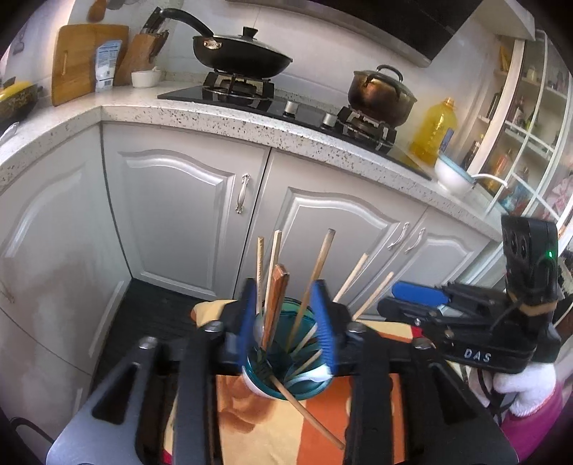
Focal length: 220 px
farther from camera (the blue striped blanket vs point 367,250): No blue striped blanket visible
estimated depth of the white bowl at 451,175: 47.7 cm
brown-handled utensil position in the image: 276,297
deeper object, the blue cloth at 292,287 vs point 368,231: Not in view
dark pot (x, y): 380,93
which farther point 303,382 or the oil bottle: The oil bottle
